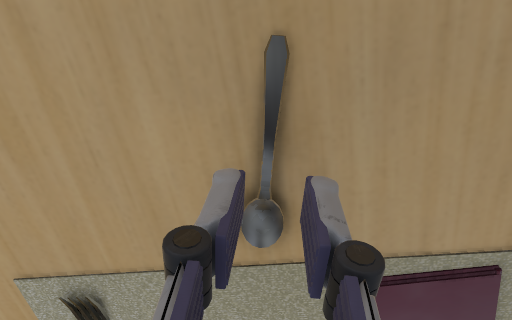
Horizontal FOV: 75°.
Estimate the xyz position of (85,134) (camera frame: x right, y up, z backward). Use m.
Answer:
(-0.098, 0.015, -0.190)

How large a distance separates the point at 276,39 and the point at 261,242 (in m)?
0.121

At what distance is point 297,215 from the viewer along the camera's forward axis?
20.5 centimetres

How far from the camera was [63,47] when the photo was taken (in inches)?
6.64

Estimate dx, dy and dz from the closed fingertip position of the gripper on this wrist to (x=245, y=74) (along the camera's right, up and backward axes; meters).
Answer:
(-0.012, 0.066, -0.034)

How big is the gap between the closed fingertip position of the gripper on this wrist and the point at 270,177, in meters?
0.050

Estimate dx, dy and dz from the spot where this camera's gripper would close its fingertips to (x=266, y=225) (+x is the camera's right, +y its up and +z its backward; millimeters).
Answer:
(0, -18, -73)

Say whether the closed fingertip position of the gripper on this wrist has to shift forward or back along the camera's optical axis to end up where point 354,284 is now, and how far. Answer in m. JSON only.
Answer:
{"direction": "back", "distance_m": 0.045}

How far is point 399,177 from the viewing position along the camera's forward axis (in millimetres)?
188

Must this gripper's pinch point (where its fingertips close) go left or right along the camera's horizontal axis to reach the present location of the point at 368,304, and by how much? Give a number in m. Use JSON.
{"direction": "right", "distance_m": 0.022}

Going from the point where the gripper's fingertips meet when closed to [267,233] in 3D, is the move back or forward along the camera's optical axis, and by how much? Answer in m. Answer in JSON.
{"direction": "forward", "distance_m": 0.074}

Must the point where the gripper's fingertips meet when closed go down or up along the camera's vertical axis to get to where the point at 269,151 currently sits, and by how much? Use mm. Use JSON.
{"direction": "up", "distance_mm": 27}

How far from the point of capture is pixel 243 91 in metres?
0.172

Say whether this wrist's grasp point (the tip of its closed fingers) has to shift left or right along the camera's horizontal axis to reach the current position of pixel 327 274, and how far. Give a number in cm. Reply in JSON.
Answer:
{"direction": "right", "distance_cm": 1.8}

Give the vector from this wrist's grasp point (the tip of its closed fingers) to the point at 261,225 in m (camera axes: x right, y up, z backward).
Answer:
(-0.003, -0.018, -0.073)

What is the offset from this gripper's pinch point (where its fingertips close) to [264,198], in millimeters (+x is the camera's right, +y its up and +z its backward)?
(-2, 0, -57)

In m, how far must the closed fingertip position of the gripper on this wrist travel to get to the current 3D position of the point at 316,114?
0.067

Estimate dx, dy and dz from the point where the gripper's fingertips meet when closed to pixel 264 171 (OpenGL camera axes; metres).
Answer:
(-0.002, 0.016, -0.047)
